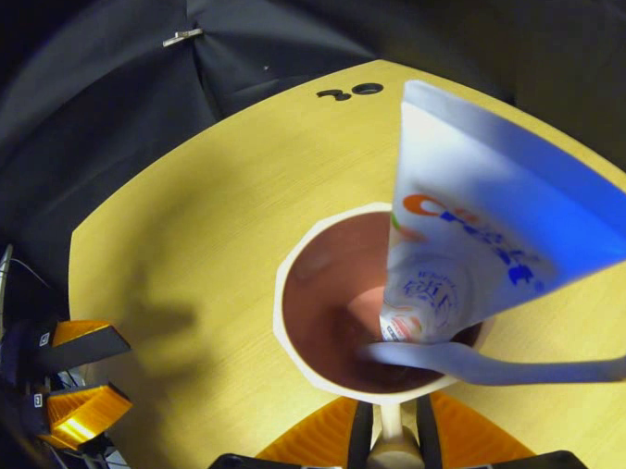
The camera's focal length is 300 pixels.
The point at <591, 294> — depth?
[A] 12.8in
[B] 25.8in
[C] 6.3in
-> C
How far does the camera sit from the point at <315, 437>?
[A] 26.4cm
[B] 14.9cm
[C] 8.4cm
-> C
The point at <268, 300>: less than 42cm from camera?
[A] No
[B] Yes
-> B
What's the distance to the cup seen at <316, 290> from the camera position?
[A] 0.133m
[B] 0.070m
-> A
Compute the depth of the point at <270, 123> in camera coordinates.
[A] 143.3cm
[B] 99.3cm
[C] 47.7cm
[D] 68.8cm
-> C
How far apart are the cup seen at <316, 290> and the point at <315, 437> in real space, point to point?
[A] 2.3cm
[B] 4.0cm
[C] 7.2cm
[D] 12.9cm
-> C
